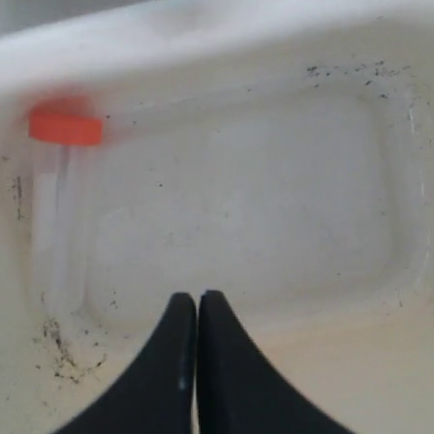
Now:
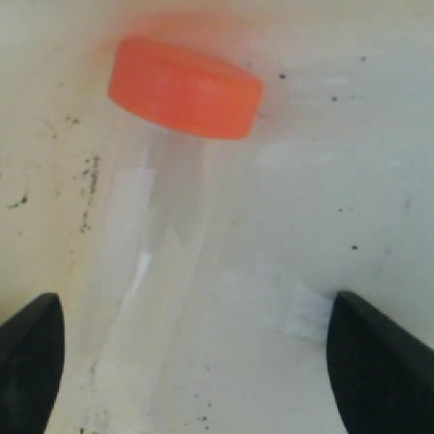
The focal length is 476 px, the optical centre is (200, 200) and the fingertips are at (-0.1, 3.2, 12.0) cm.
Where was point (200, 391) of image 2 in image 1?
[107, 286]
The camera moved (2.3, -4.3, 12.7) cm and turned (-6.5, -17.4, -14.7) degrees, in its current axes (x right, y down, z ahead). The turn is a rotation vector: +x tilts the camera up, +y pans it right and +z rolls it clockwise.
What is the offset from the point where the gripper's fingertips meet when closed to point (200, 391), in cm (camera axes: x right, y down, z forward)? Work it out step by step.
In image 1: (107, 286)
Lens distortion: small
Without the rotation = (107, 286) rotated by (6.5, 17.4, 14.7) degrees = (240, 223)
Shift in y = 223 - 391 = -168 px
Pixels from centre = 223 - 200 = 23 px
Depth = (focal length × move down - pixels from centre × move ahead) / shift = (476 × (-4.3) - 23 × 12.7) / (-168) = (-2046.8 - 292.1) / (-168) = -2338.9 / (-168) = 13.9 cm
Right of the camera = (x - centre x) × depth / focal length = (200 - 200) × 13.9 / 476 = 0.0 cm
Down from the camera = (y - centre y) × depth / focal length = (391 - 200) × 13.9 / 476 = 5.6 cm
From the fingertips = (right, down, depth) - fingertips = (0.0, 5.6, 13.9) - (-0.1, 3.2, 12.0) = (0.1, 2.4, 1.9) cm
Between the fingers? no
